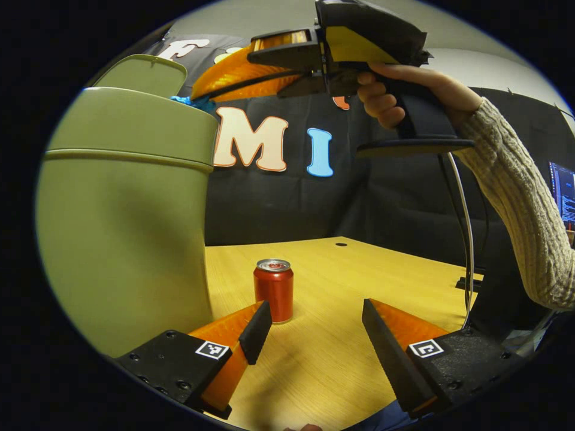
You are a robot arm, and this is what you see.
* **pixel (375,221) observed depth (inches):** 39.0
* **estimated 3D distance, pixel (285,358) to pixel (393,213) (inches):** 36.9
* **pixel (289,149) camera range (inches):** 31.3
